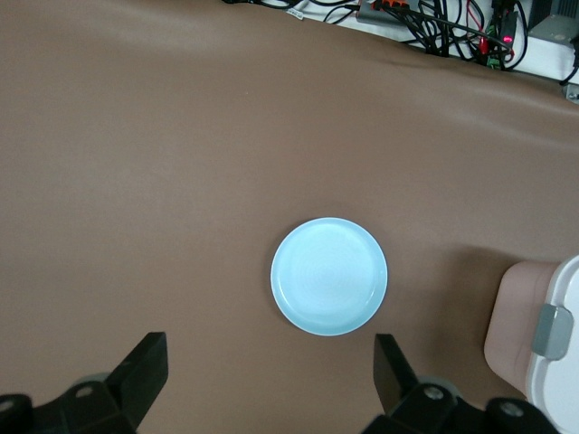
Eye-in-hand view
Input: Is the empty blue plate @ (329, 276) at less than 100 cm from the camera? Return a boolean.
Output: True
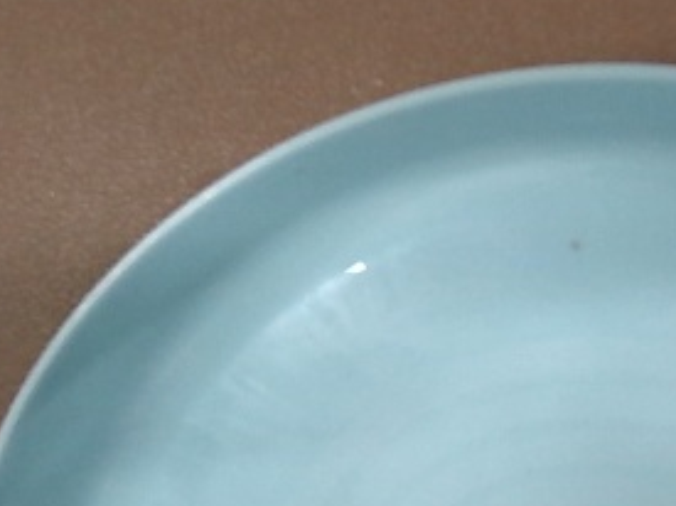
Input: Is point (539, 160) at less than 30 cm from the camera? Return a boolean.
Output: True
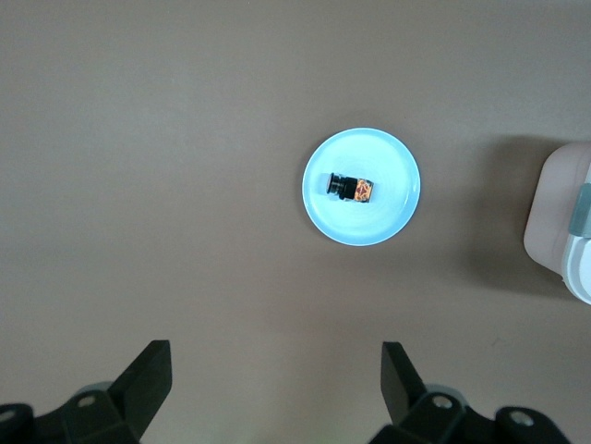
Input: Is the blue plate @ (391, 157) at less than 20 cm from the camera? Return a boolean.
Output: False
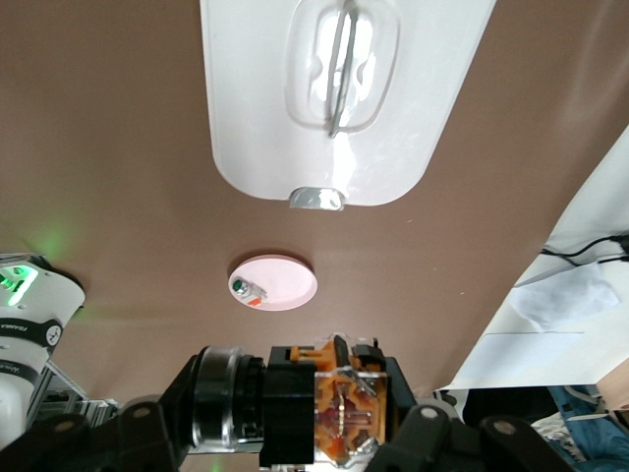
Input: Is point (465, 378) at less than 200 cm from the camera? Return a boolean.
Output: True
